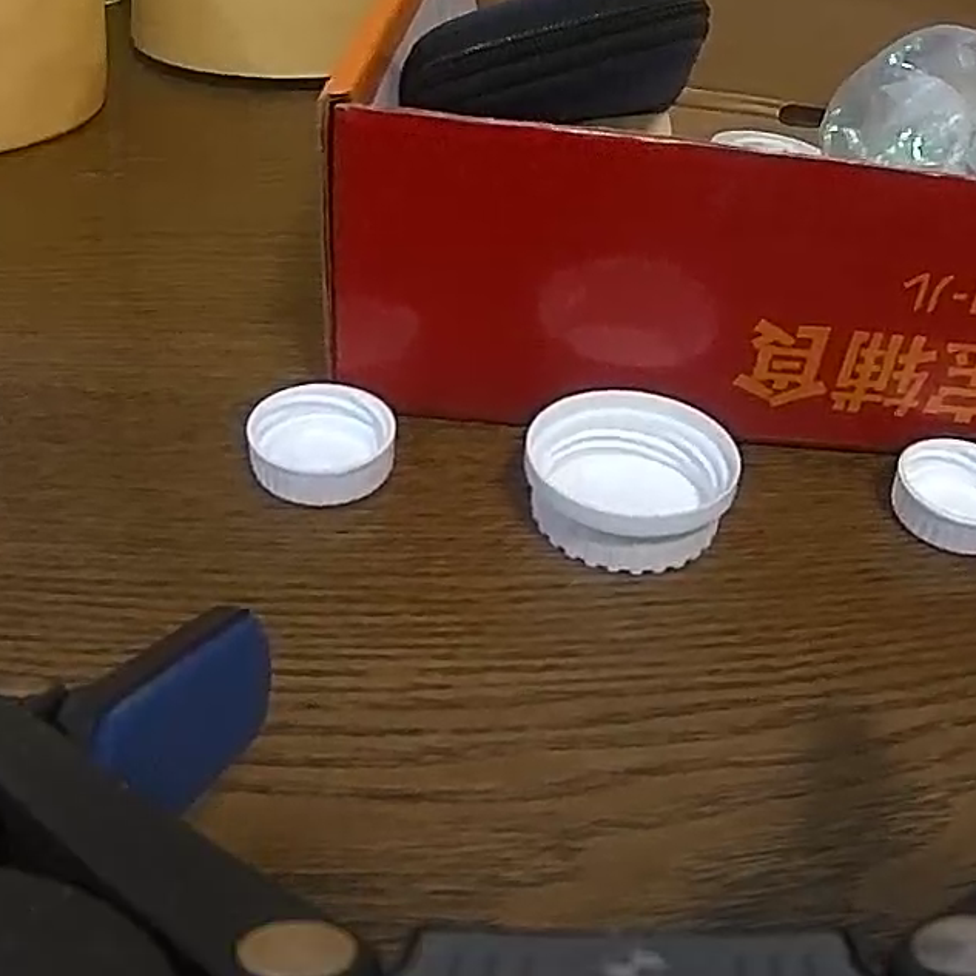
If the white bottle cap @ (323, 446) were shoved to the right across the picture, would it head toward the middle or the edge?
the middle
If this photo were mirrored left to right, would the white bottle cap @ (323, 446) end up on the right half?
yes
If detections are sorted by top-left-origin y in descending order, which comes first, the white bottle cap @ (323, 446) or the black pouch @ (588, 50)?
the white bottle cap
